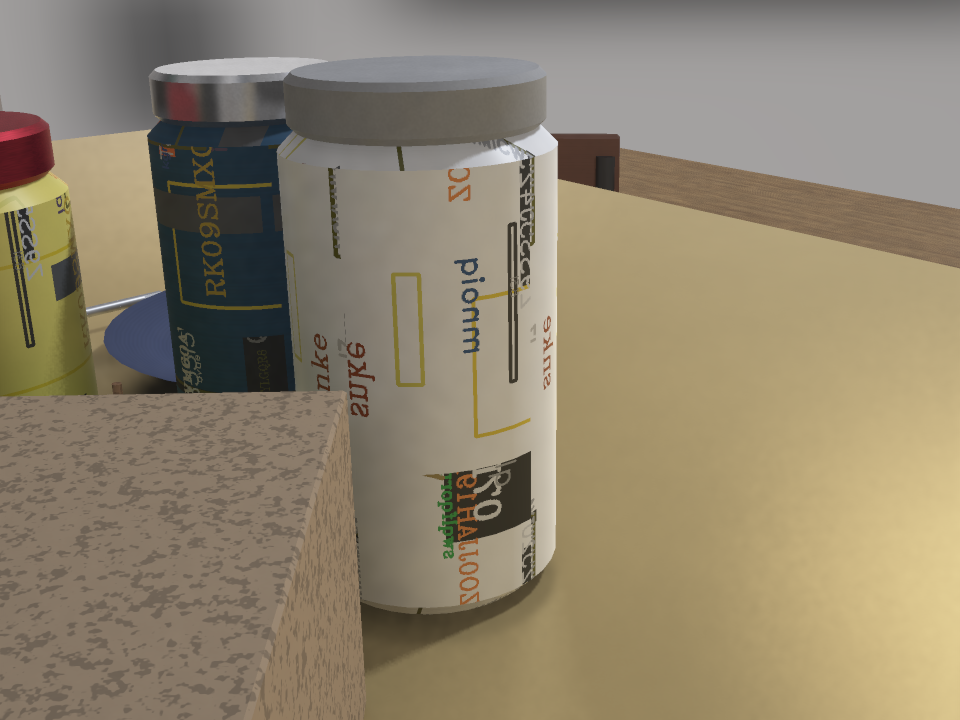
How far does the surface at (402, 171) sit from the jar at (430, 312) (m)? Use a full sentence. The straight-line distance between the jar at (430, 312) and the surface at (402, 171) is 0.036 m.
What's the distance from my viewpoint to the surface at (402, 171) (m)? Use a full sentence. The camera is separated from the surface at (402, 171) by 0.272 m.
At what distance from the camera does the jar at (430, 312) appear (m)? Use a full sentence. The picture puts the jar at (430, 312) at a depth of 0.284 m.
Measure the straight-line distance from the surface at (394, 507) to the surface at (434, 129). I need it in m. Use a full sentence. Measured point to point, the surface at (394, 507) and the surface at (434, 129) are 0.100 m apart.
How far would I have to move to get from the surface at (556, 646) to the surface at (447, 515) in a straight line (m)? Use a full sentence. The surface at (556, 646) and the surface at (447, 515) sit about 0.046 m from each other.
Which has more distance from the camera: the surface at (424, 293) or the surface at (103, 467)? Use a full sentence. Between the surface at (103, 467) and the surface at (424, 293), the object deeper in the scene is the surface at (424, 293).
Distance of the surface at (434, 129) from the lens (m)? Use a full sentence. The z-distance from the camera to the surface at (434, 129) is 0.272 m.
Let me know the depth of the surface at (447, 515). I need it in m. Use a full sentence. By my estimate, the surface at (447, 515) is 0.304 m from the camera.
